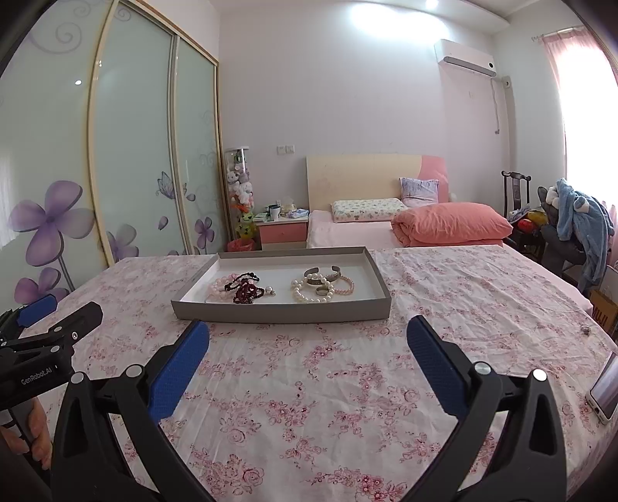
What's the z-distance of point 301,80 from the camera? Answer in a sentence. -> The camera is separated from point 301,80 by 195.4 centimeters.
Say the depth of point 331,382. Answer in a sentence. -> The camera sees point 331,382 at a depth of 21.6 centimeters.
Could you check if point 201,414 is closer to the camera than 10 centimeters? Reply YES or NO. -> NO.
Tell me: point 180,324 or point 362,422, which is nearer the camera? Answer in a sentence. -> Of point 180,324 and point 362,422, nearest the camera position is point 362,422.
